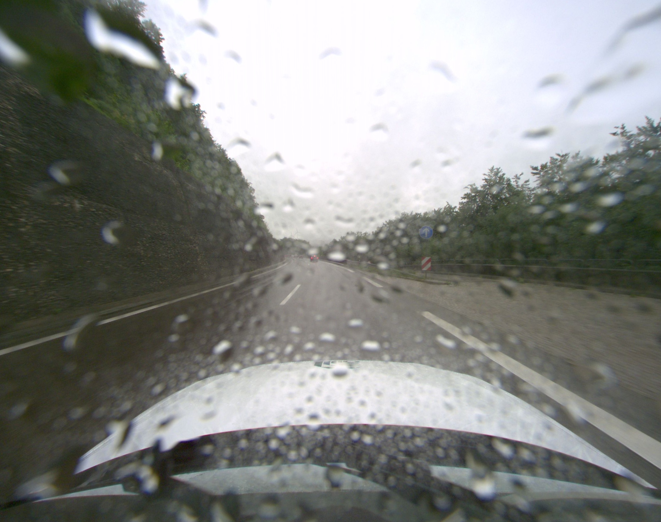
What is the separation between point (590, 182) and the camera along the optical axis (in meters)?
23.0

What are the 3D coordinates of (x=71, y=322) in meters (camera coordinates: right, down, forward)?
(-6.14, 1.43, 6.70)

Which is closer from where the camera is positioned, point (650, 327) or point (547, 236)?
point (650, 327)

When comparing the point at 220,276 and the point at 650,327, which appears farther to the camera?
the point at 220,276

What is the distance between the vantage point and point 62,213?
8.09 m

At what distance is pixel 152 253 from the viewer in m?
11.8

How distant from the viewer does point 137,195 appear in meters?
12.0

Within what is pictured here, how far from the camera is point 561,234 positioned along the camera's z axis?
18.9 metres

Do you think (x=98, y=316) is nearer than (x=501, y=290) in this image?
Yes

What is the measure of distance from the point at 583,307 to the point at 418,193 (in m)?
9.67

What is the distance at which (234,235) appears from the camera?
965 inches

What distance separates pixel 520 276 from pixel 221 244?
19.8 meters

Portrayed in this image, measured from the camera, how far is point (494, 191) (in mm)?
37775

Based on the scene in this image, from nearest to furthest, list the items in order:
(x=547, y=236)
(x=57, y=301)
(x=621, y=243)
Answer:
(x=57, y=301) < (x=621, y=243) < (x=547, y=236)

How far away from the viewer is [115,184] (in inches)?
425

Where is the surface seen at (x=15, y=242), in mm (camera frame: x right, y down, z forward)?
(-7518, -435, 6691)

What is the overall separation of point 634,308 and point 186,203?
1967cm

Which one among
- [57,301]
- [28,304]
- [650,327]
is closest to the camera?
[650,327]

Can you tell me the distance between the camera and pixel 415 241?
16.0 metres

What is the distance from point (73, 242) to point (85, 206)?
1.54 m

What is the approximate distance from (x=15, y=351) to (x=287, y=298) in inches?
253

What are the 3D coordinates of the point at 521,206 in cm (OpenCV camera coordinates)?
(1600, -453, 2293)

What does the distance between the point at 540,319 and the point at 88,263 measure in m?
12.3
